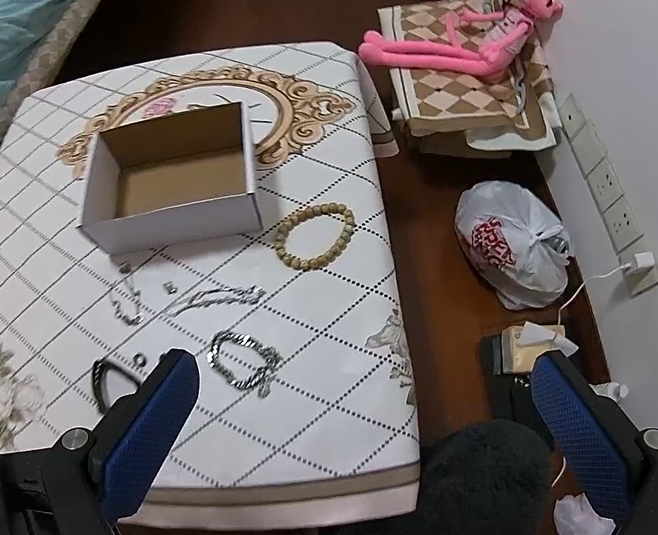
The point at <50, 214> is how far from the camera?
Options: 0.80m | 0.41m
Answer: 0.41m
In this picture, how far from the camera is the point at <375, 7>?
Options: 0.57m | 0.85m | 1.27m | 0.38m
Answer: 1.27m
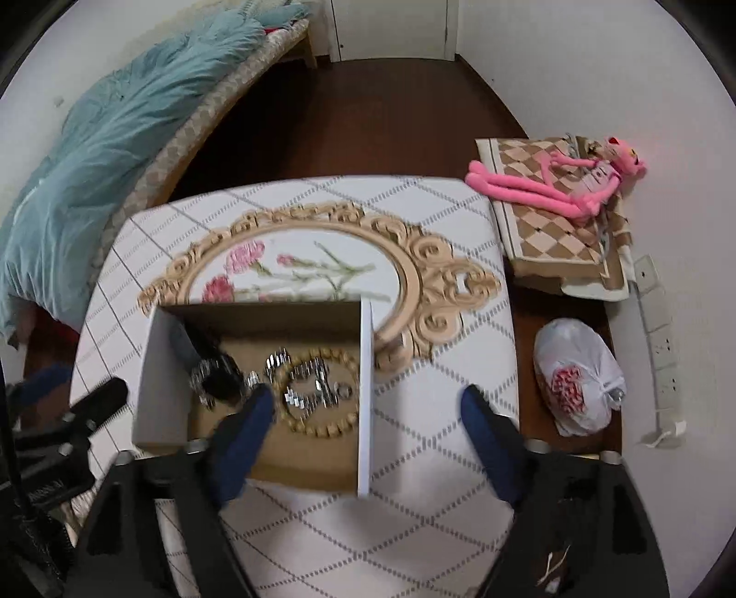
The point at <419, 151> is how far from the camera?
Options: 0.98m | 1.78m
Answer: 0.98m
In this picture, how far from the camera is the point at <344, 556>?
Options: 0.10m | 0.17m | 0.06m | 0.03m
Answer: 0.17m
